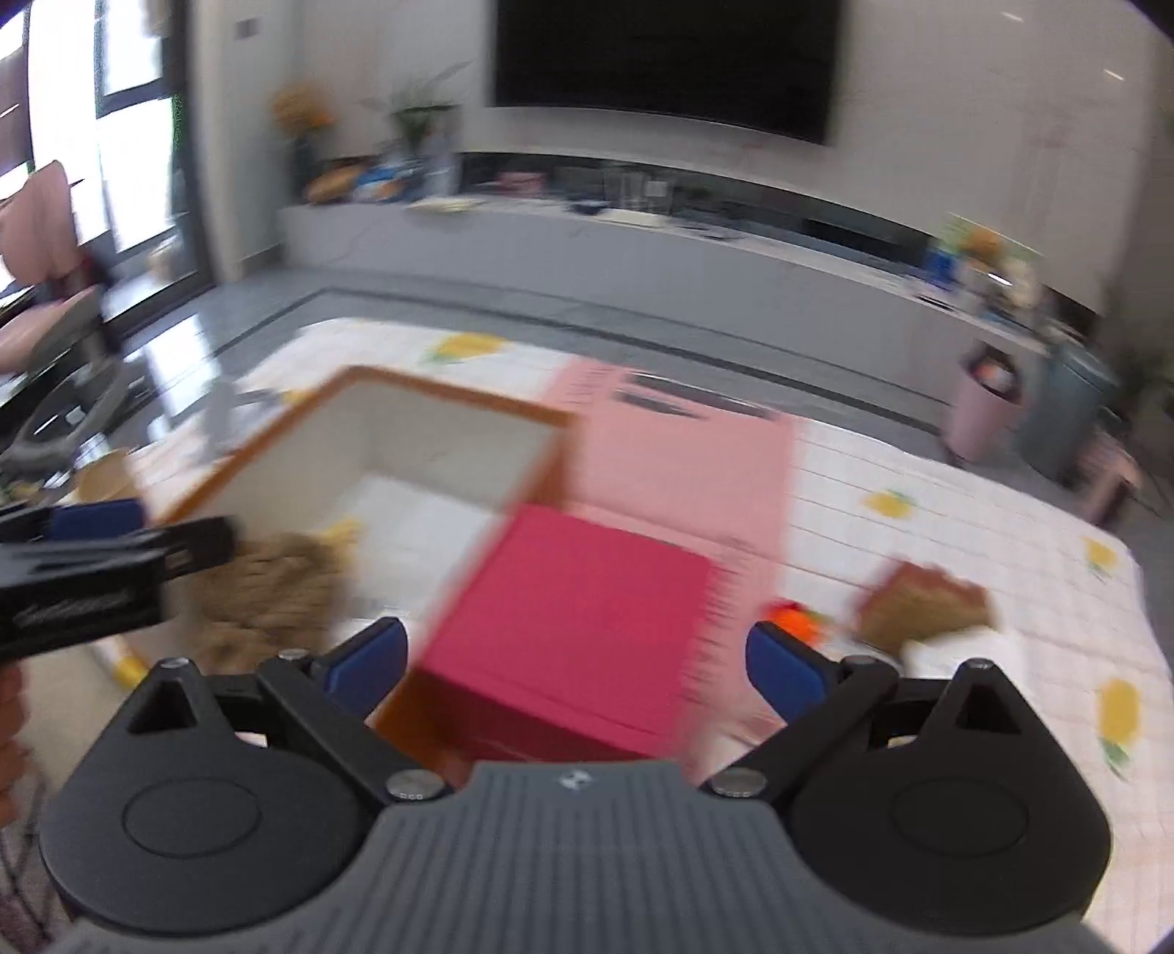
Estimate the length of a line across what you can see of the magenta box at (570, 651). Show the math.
Real size ≈ 12.8 cm
Endpoints: (441, 615), (693, 685)
Size in the image = √((693 - 441)² + (685 - 615)²) = 262 px
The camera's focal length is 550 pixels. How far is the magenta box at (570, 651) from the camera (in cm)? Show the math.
Depth = focal length × real size / size in the image = 550 × 12.8 / 262 = 26.9 cm
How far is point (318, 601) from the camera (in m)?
0.345
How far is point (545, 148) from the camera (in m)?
1.667
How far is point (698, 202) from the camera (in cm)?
162.4
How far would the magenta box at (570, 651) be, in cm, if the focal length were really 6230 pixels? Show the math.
Depth = focal length × real size / size in the image = 6230 × 12.8 / 262 = 304.4 cm
